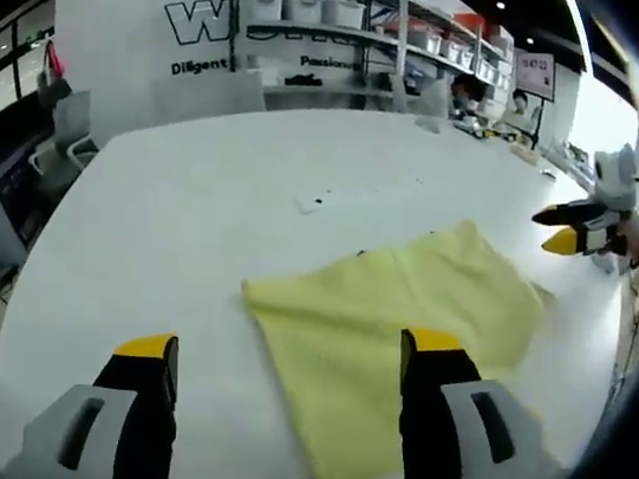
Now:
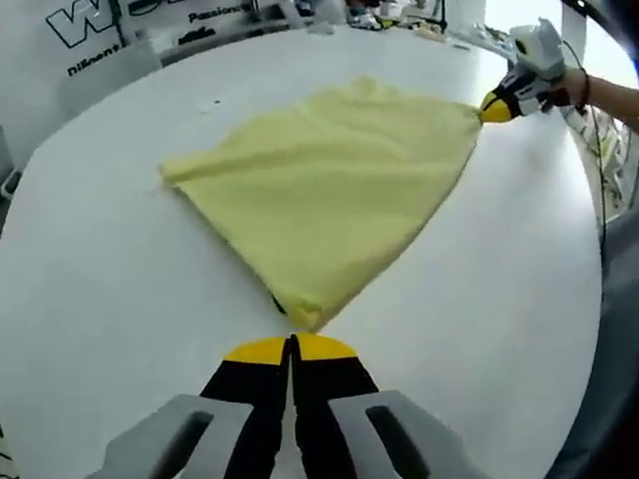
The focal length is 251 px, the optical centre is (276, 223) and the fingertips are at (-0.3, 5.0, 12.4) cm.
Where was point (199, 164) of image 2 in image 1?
[287, 304]
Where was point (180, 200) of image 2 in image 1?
[254, 330]
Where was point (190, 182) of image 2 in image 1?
[271, 319]
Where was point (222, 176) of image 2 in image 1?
[307, 327]
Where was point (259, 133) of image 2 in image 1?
[359, 280]
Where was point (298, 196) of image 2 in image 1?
[371, 391]
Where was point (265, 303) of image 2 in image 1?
[304, 476]
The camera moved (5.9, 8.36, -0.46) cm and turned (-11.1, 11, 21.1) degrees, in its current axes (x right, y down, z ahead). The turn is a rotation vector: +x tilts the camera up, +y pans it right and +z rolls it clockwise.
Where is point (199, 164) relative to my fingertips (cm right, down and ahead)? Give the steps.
Same point in image 1: (287, 304)
Lens distortion: small
Without the rotation = (287, 304) rotated by (11.1, -11, -21.1) degrees = (259, 254)
Disparity in y = 254 - 164 = 90 px
Pixels from centre = 254 - 223 = 31 px
Depth = (focal length × move down - pixels from centre × move ahead) / disparity = (251 × 8.36 - 31 × (-0.46)) / 90 = (2098.36 - (-14.26)) / 90 = 2112.62 / 90 = 23.5 cm
Right of the camera ≈ -7.6 cm
Down from the camera ≈ -5.8 cm
Offset = (right, down, depth) - fingertips = (-7.6, -5.8, 23.5) - (-0.3, 5.0, 12.4) = (-7.3, -10.8, 11.1) cm
Is that point where the fingertips would close? no
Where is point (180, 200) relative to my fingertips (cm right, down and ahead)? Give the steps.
Same point in image 1: (254, 330)
Lens distortion: too large to triangulate
Depth ≈ 22.0 cm
Right of the camera ≈ -8.9 cm
Down from the camera ≈ -2.1 cm
Offset = (right, down, depth) - fingertips = (-8.9, -2.1, 22.0) - (-0.3, 5.0, 12.4) = (-8.6, -7.1, 9.6) cm
Is that point where the fingertips would close? no
